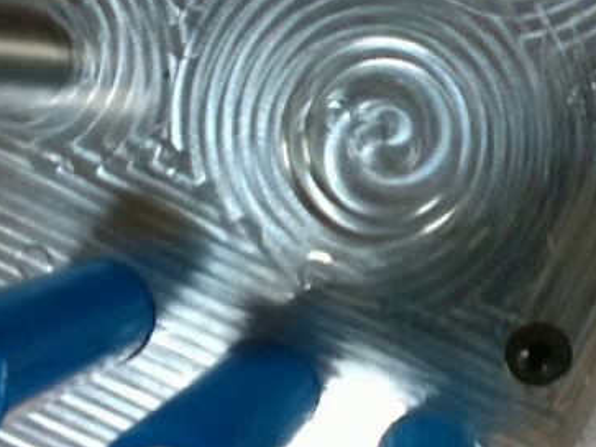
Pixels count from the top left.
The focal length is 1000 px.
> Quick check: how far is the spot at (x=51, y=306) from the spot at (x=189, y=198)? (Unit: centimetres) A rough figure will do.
They're about 3 cm apart.
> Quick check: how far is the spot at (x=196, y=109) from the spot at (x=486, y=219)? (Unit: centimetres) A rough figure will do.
They're about 5 cm apart.
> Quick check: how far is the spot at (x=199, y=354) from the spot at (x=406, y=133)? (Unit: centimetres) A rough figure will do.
They're about 5 cm apart.
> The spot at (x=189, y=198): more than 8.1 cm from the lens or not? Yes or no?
Yes
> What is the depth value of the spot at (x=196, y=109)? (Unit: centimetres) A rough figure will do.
About 16 cm from the camera.
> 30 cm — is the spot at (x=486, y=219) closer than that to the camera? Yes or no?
Yes
